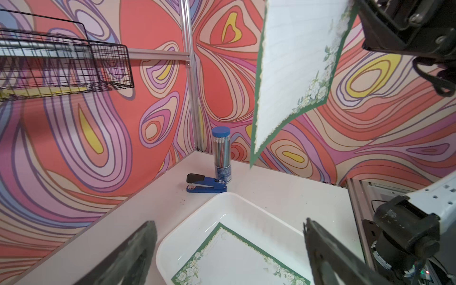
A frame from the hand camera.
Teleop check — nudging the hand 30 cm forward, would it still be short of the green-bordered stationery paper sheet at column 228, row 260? nope
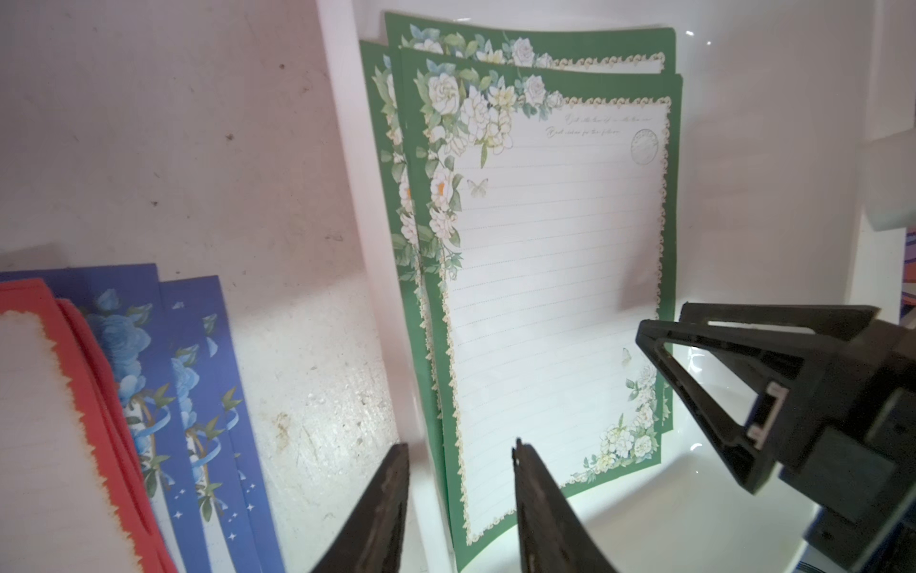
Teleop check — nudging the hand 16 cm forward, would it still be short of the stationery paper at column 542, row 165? nope
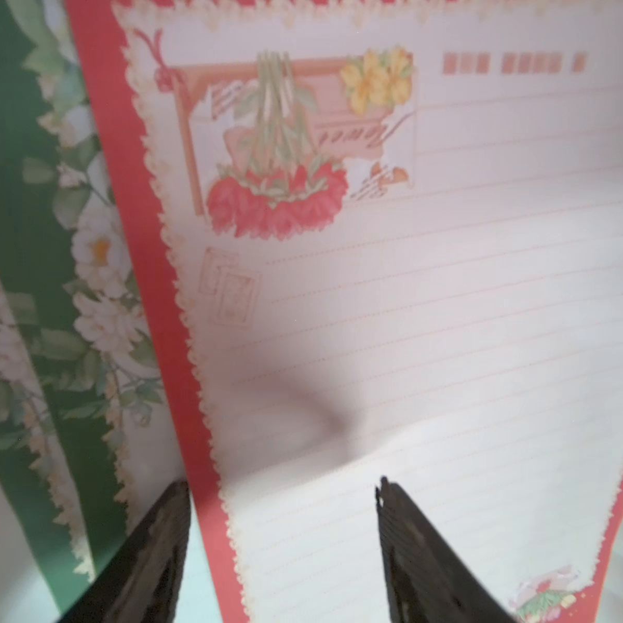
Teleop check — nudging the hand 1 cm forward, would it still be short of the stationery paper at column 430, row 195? yep
